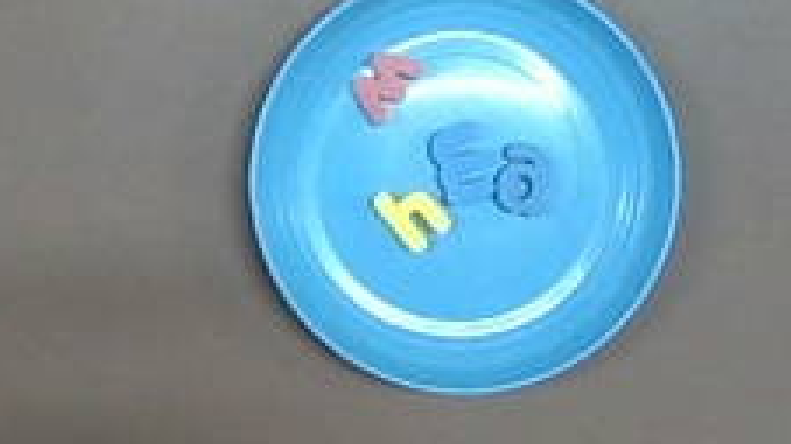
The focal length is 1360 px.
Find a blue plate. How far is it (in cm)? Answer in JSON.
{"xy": [463, 152], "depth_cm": 64.0}
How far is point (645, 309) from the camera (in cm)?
64.7
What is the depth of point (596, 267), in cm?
63.7
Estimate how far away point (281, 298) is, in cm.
64.6
